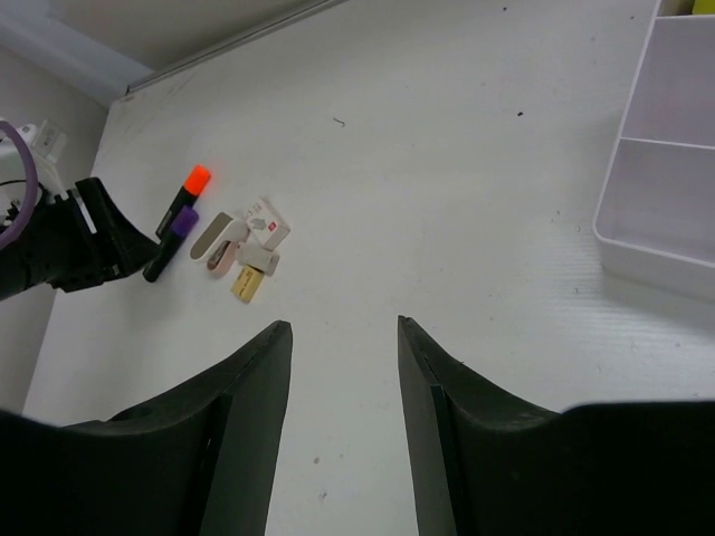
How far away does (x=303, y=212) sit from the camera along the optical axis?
1.468ft

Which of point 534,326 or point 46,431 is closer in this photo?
point 46,431

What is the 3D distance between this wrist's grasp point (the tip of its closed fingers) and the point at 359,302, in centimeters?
23.6

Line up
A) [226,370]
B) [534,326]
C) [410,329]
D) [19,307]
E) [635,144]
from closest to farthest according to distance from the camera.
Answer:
[226,370]
[410,329]
[635,144]
[534,326]
[19,307]

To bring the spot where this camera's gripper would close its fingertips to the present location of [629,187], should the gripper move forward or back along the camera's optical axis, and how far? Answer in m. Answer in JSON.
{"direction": "forward", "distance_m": 0.103}

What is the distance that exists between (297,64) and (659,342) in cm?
46.2

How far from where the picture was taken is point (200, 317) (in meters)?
0.485

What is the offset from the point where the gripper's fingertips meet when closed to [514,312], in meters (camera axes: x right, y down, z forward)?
(0.116, 0.010, 0.165)

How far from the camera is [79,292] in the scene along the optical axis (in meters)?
0.638

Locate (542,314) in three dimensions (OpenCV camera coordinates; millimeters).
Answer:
(126, 30, 304)

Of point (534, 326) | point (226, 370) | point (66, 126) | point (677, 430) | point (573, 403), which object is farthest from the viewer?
point (66, 126)

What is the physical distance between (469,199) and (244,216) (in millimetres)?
239

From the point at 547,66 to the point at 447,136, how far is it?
94 millimetres

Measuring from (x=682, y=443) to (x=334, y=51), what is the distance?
52.9cm

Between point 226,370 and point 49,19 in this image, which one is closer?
point 226,370

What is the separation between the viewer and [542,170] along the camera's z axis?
33.1 cm

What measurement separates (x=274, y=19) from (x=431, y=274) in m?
0.436

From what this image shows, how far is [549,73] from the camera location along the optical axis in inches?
13.74

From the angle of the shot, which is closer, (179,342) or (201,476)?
(201,476)

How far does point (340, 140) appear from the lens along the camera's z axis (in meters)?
0.449

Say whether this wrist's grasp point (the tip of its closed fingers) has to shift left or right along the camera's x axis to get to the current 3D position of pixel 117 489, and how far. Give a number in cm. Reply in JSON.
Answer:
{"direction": "left", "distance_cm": 2.1}

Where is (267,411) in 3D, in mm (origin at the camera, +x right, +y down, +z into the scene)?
(-22, 33, 103)

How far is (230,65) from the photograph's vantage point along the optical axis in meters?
0.596

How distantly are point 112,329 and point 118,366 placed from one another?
0.056 m

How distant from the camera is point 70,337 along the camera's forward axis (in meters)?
0.616

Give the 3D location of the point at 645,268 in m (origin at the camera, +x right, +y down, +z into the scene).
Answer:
(0.161, -0.001, 0.246)

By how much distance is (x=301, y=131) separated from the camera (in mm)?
483
